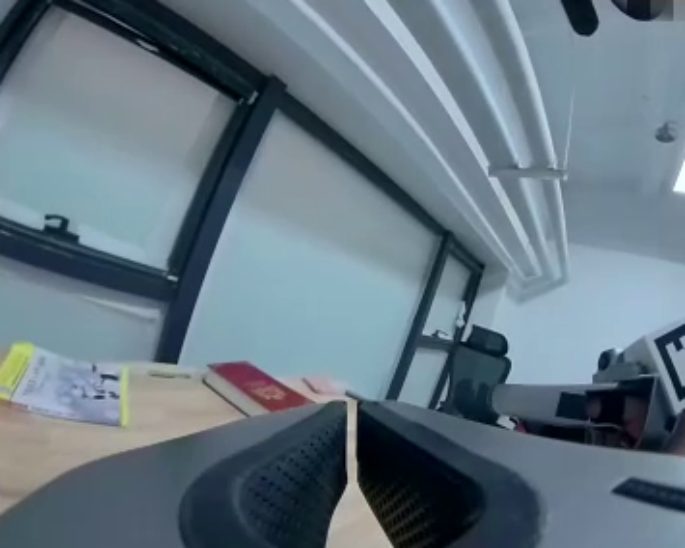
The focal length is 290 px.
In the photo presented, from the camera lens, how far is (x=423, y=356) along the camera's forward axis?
255.1 cm

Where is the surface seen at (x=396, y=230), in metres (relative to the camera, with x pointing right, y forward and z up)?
(0.363, 1.916, 0.292)

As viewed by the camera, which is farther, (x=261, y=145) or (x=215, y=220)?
(x=261, y=145)

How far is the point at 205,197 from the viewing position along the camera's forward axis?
1.008 metres

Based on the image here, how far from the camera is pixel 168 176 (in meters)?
0.943

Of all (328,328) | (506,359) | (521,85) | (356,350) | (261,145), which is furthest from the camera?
(506,359)

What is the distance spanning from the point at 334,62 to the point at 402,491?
46.48 inches

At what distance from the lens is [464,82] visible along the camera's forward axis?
97.7cm

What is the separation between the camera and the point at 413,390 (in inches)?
101.52

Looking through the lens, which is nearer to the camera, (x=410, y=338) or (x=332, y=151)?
(x=332, y=151)

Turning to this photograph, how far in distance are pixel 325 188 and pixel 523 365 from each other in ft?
10.623

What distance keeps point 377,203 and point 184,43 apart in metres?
1.282

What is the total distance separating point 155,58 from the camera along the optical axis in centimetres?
76.7

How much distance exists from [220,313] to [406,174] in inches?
47.42

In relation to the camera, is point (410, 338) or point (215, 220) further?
point (410, 338)

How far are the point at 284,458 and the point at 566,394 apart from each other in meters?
0.220

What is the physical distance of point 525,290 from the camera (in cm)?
334.0

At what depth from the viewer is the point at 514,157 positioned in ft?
4.443

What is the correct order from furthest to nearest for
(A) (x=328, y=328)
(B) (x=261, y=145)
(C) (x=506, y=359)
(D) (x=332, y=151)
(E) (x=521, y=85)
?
(C) (x=506, y=359) → (A) (x=328, y=328) → (D) (x=332, y=151) → (B) (x=261, y=145) → (E) (x=521, y=85)

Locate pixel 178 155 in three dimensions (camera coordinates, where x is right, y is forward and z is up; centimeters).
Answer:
(-60.8, 94.5, 43.3)

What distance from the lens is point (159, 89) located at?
2.691ft

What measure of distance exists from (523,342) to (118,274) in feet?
12.773

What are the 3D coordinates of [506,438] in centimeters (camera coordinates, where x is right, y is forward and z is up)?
(4.5, 6.9, -4.6)
